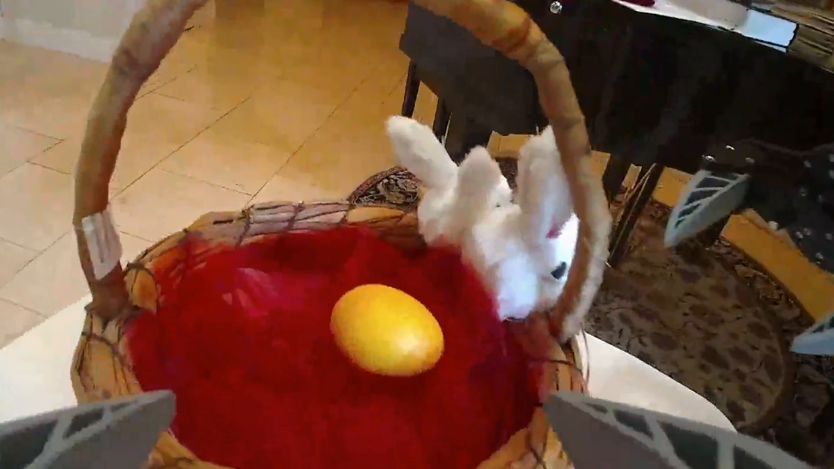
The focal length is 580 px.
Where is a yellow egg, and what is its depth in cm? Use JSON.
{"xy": [387, 330], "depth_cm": 25.9}
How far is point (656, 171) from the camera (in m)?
1.688
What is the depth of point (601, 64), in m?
1.067
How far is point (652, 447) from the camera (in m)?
0.079
